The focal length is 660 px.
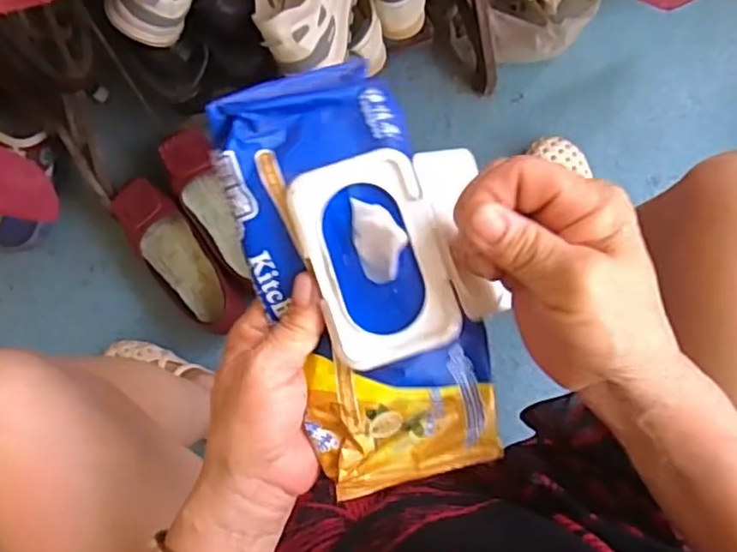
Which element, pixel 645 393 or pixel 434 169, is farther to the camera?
pixel 434 169

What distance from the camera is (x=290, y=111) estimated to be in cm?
32.6

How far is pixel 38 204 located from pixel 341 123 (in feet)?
1.955

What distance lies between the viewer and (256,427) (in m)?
0.303

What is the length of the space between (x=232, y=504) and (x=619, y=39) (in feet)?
2.796

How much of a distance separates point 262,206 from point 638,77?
771mm

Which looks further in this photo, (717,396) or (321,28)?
(321,28)

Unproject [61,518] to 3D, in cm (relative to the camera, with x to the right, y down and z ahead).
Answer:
(-18.4, 14.5, 39.4)

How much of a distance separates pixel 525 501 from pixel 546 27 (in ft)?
2.040

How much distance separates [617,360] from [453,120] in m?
0.694

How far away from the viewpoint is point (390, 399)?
31.8 centimetres

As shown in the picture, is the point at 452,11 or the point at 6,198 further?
the point at 452,11

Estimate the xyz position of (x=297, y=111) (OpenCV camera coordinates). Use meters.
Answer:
(-0.035, -0.082, 0.327)

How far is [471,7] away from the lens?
0.838 meters

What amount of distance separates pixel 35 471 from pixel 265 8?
59.6 cm

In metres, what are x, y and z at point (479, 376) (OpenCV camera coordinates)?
(0.055, 0.050, 0.328)

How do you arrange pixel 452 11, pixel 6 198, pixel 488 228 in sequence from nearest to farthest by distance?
pixel 488 228, pixel 6 198, pixel 452 11

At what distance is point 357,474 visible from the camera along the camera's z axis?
326mm

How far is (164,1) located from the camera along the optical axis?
694mm

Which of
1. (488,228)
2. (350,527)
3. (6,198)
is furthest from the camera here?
(6,198)

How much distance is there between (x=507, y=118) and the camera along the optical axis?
36.24 inches

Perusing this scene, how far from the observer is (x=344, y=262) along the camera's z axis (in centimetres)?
31.5

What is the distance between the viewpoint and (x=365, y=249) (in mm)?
310
